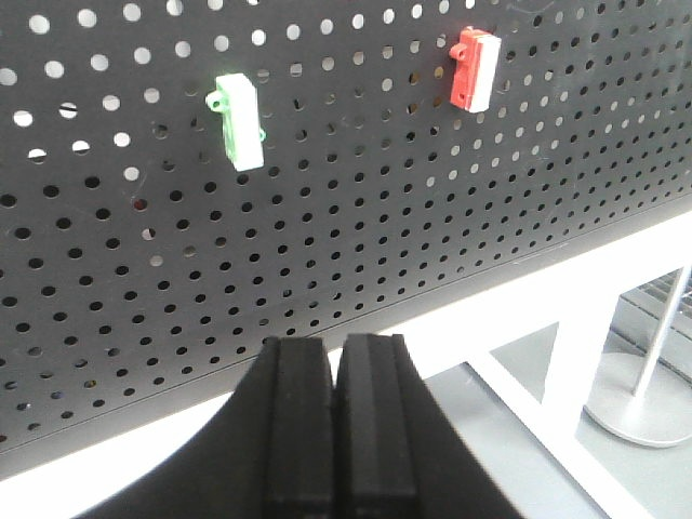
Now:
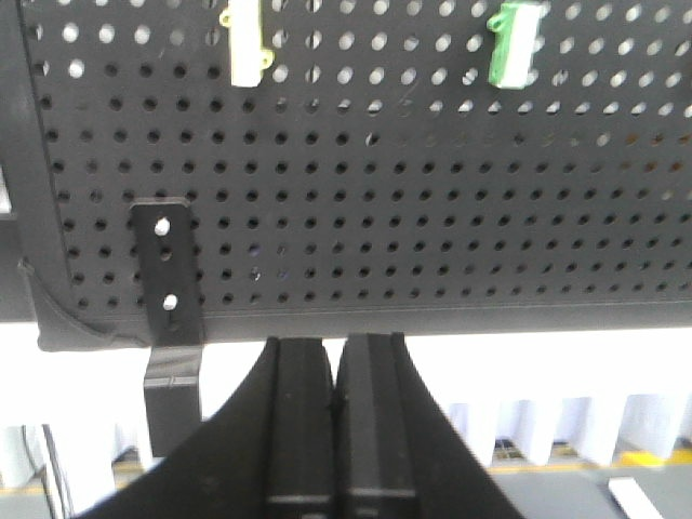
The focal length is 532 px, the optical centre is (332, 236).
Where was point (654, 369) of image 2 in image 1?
[449, 349]
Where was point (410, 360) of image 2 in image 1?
on the gripper
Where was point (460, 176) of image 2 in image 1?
[226, 248]
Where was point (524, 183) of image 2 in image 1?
[295, 235]
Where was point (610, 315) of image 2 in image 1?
[405, 312]
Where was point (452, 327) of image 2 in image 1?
hidden
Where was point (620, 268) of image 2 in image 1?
[404, 274]
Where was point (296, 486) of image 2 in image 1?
on the gripper
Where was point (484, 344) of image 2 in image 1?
hidden
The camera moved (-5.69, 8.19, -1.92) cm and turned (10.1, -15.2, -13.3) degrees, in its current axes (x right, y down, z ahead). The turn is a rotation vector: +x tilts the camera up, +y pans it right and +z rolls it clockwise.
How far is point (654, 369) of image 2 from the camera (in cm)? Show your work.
Same point in image 1: (449, 349)
Lens distortion: small
Corrected for the turn = (449, 349) rotated by (-10.1, 15.2, 13.3) degrees = (575, 515)
Parallax in y = 515 - 369 = 146 px
Pixels from centre = 515 - 236 = 279 px
Depth = (focal length * move down - pixels from centre * move ahead) / parallax = (532 * 8.19 - 279 * (-1.92)) / 146 = (4357.08 - (-535.68)) / 146 = 4892.76 / 146 = 33.5 cm
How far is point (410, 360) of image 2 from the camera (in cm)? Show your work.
Same point in image 1: it moves with the camera, so can't triangulate
Estimated depth ~ 10.1 cm
